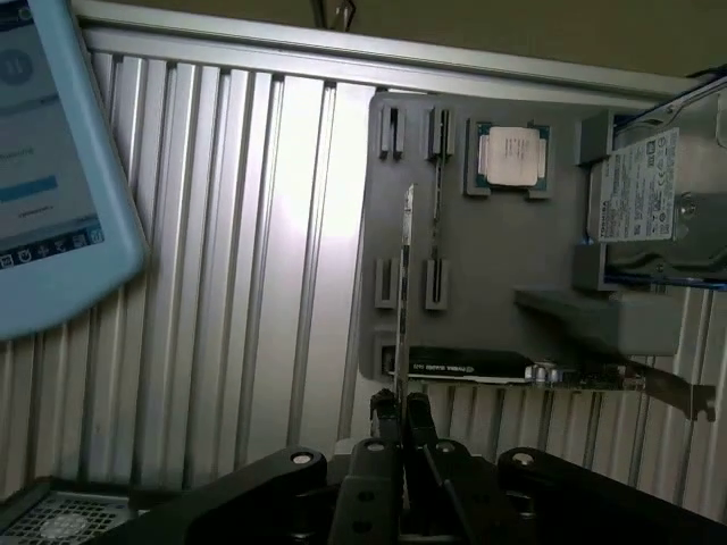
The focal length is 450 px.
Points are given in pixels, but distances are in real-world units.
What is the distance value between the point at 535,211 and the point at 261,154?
0.690 feet

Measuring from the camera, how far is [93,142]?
290 mm

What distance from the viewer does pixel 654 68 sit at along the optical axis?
1.21 meters

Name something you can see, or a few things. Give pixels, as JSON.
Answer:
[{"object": "ram", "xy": [406, 267]}]

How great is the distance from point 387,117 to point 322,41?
82 mm

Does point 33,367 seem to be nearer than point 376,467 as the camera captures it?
No

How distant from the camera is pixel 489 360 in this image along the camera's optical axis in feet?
0.89

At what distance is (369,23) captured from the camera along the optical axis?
1166 millimetres

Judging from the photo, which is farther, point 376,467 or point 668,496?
point 668,496

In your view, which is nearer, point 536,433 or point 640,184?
point 640,184

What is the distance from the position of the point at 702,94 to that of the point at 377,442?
0.25m

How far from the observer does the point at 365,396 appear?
1.142 feet

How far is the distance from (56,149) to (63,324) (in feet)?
0.39

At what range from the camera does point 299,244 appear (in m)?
0.34

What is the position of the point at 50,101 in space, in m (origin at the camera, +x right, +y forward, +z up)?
(-0.204, 0.289, 0.115)

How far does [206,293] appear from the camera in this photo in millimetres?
337

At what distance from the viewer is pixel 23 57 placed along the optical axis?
0.29 meters

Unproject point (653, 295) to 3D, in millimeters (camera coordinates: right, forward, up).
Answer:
(135, 205, -8)
